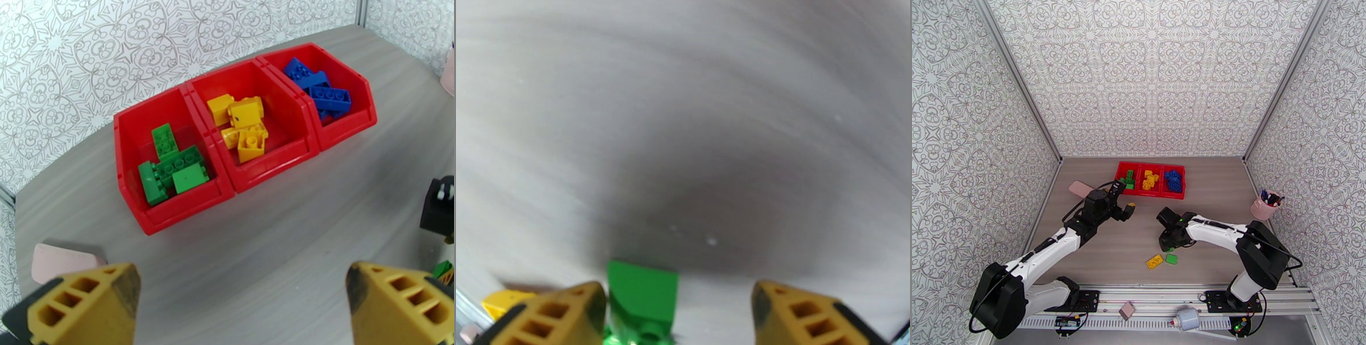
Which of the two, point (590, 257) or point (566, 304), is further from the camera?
point (590, 257)
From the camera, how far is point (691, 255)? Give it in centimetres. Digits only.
9.7
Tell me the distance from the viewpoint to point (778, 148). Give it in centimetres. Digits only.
8.3
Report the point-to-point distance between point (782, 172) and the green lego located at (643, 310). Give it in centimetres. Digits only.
7.2
